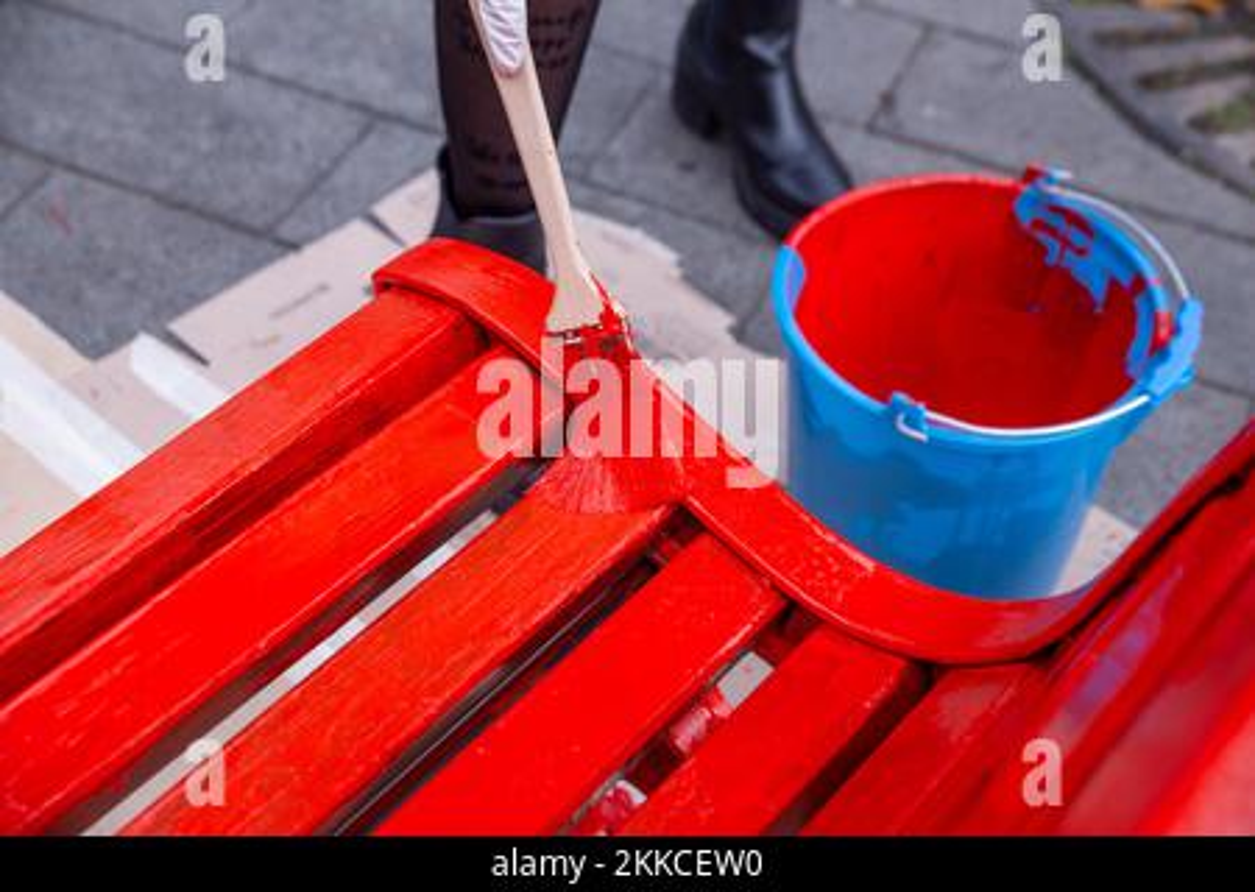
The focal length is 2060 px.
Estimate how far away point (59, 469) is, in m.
1.663
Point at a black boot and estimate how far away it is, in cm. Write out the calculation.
Position in the image: (492, 229)
Opposite edges: (442, 202), (545, 260)
Size in the image = √((545 − 442)² + (260 − 202)²) = 118 px
Real size ≈ 9.5 cm
Depth = focal length × real size / size in the image = 2060 × 9.5 / 118 = 165.8 cm
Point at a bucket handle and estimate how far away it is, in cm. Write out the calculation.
Position in the image: (1172, 274)
Opposite edges: (1069, 171), (1192, 380)
Size in the image = √((1192 − 1069)² + (380 − 171)²) = 243 px
Real size ≈ 17.4 cm
Depth = focal length × real size / size in the image = 2060 × 17.4 / 243 = 147.5 cm
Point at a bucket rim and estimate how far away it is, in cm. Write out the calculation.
Position in the image: (902, 402)
Opposite edges: (779, 252), (1119, 419)
Size in the image = √((1119 − 779)² + (419 − 252)²) = 379 px
Real size ≈ 27.0 cm
Depth = focal length × real size / size in the image = 2060 × 27.0 / 379 = 146.8 cm
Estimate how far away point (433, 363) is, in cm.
135.7
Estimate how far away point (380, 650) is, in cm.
122.8
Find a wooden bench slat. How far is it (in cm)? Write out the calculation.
Position in the image: (411, 673)
Opposite edges: (126, 829), (667, 511)
Size in the image = √((667 − 126)² + (829 − 511)²) = 628 px
Real size ≈ 37.1 cm
Depth = focal length × real size / size in the image = 2060 × 37.1 / 628 = 121.7 cm
